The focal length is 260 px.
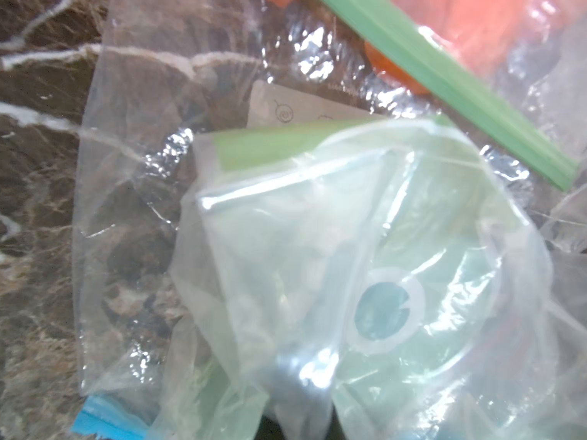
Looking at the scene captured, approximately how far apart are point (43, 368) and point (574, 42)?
235 millimetres

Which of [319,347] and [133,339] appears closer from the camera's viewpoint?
[319,347]

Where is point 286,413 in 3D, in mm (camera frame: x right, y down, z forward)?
(-2, 46, 66)

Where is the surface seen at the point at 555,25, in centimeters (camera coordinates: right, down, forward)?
(9.3, -6.5, 8.9)

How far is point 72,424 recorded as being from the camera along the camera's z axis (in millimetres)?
106

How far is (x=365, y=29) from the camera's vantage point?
0.246 feet

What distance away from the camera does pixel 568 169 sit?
102 millimetres

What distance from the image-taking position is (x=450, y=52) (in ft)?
0.268

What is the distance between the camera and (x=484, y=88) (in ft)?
0.285

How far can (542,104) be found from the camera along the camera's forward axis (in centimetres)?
9.5

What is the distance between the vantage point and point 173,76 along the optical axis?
0.120m

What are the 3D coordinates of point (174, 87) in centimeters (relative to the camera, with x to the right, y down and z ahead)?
(-5.5, -5.8, 12.0)

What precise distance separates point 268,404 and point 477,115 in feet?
0.358

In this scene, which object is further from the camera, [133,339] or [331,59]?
[331,59]

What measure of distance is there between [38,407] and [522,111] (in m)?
0.214

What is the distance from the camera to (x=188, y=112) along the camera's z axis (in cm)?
12.1

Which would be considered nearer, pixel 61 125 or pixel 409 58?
pixel 409 58

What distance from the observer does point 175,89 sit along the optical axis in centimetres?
12.0

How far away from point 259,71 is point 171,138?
0.053 meters

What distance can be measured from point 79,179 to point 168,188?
0.114ft

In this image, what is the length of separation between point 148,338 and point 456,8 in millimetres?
164
